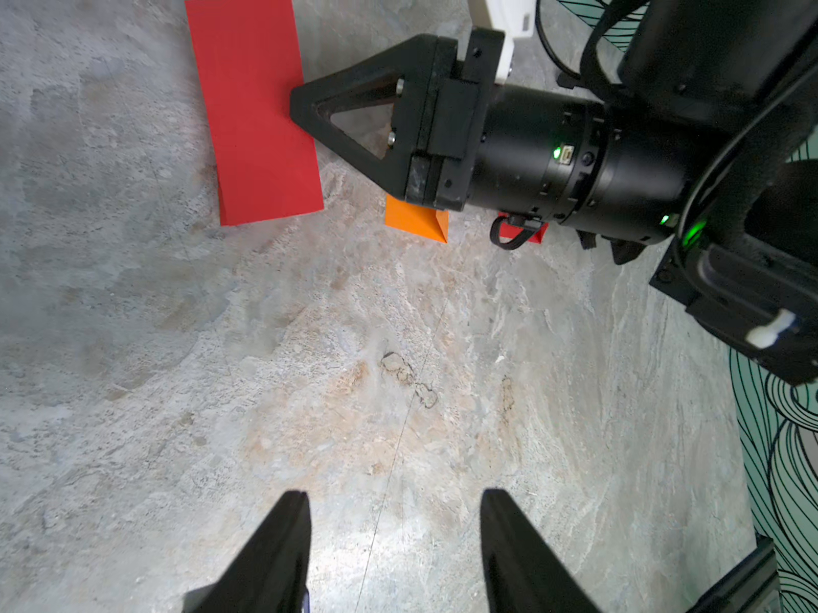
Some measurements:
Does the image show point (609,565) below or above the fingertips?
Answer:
Below
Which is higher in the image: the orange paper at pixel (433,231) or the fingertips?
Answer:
The orange paper at pixel (433,231)
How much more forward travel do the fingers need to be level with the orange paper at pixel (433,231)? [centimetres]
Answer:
22.4
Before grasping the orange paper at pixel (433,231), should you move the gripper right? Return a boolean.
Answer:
True
